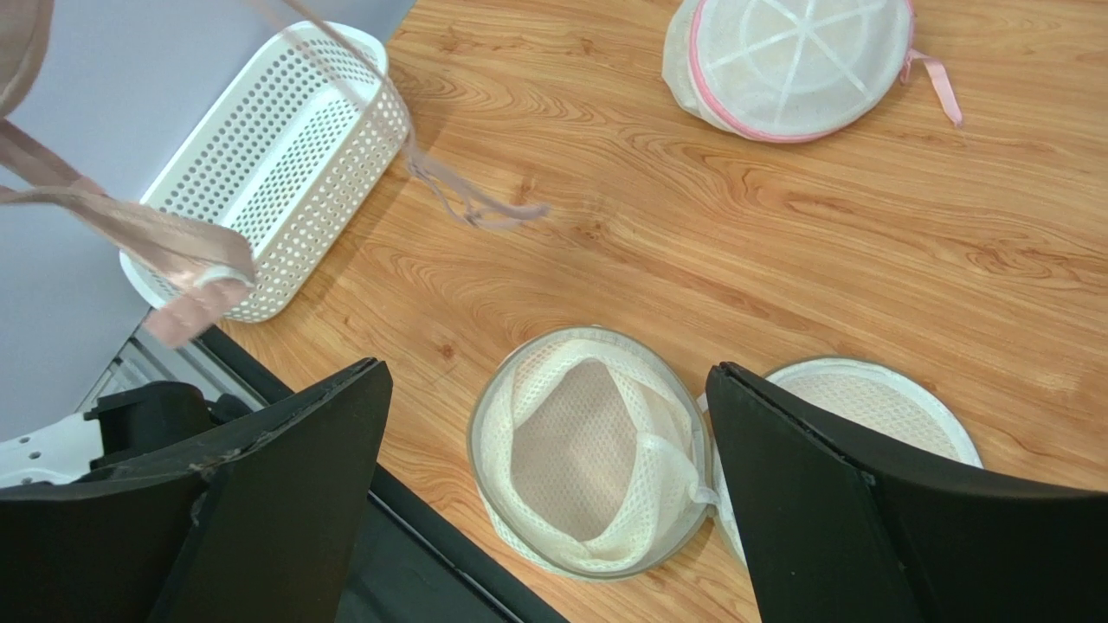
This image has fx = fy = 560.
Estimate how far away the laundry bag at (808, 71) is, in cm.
42.7
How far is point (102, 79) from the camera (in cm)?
57.8
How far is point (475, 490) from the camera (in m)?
0.45
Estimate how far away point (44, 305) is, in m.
0.61
